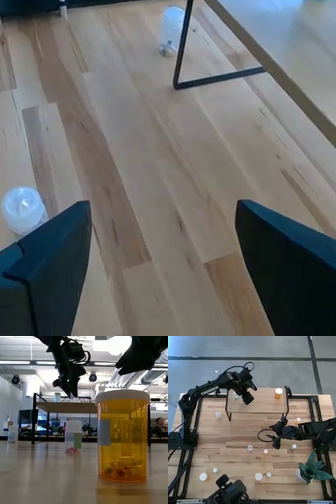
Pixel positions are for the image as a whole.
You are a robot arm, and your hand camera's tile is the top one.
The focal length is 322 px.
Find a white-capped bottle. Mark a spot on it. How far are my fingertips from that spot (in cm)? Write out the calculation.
Where the fingertips would meet: pixel (168, 213), depth ≈ 10.9 cm
White-capped bottle: pixel (22, 209), depth ≈ 25.8 cm
Ahead = object depth - fingertip depth = 25.8 - 10.9 = 14.9 cm
Right of the fingertips ≈ -10.3 cm
Down from the fingertips ≈ 2.3 cm
Total distance = sqrt(ahead^2 + right^2 + down^2) = sqrt(14.9^2 + (-10.3)^2 + 2.3^2) = 18.3 cm
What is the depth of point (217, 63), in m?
0.487
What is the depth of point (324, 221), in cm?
33.3
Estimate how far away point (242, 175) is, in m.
0.366
